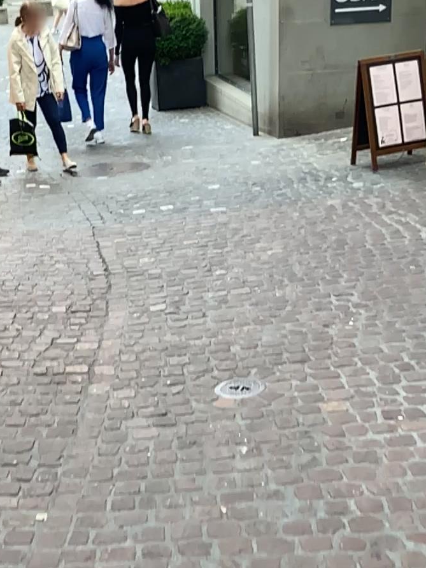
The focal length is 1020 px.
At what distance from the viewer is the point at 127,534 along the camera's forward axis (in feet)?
9.81

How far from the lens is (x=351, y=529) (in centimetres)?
295

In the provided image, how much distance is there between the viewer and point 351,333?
458 cm

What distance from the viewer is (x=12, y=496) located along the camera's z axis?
10.7 feet

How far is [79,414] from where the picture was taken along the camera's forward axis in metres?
3.88

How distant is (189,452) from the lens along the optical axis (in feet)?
11.5

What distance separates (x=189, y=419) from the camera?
379cm
